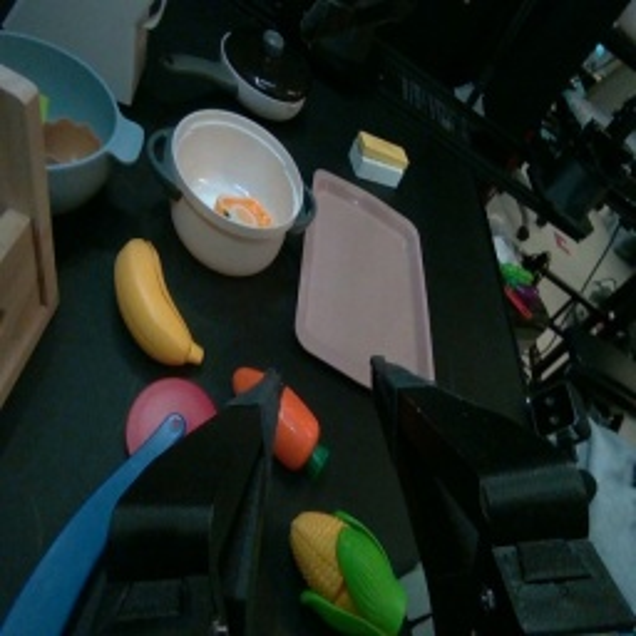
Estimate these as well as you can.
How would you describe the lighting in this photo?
Dim and rather dark
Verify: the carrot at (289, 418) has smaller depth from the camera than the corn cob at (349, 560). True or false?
false
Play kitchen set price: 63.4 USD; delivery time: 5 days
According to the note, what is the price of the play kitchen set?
The play kitchen set costs 63.4 USD.
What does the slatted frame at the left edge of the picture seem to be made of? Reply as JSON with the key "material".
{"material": "wood"}
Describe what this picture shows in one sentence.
A black gripper reaches over a dark table scattered with toy food, pots, a bowl and a pale pink tray.
